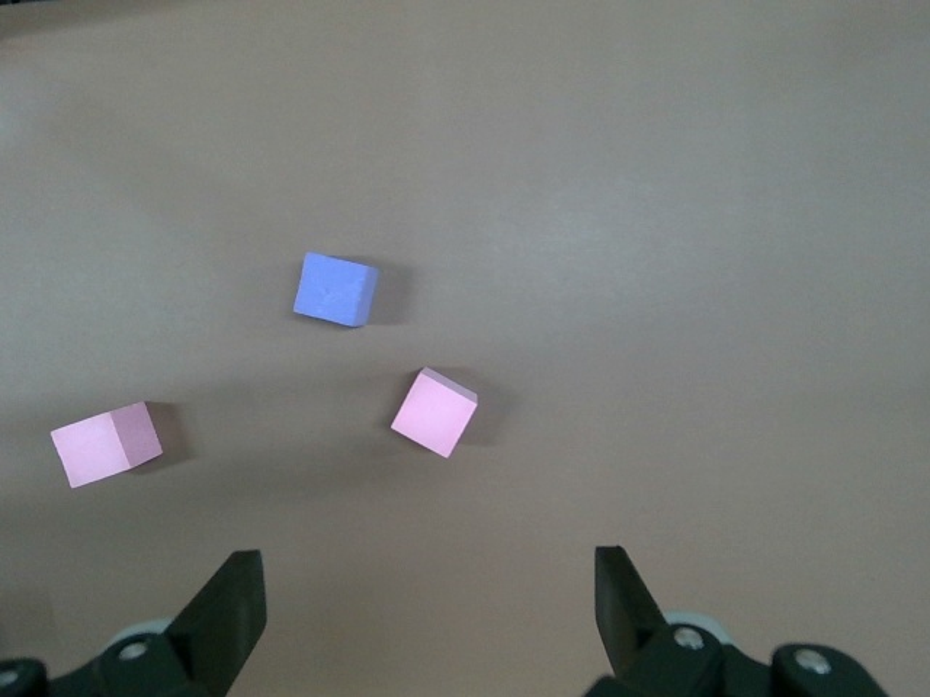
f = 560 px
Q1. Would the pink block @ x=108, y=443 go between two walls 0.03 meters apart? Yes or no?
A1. No

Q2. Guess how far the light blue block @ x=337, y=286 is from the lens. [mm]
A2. Roughly 520 millimeters.

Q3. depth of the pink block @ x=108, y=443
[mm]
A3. I'd say 533 millimeters.

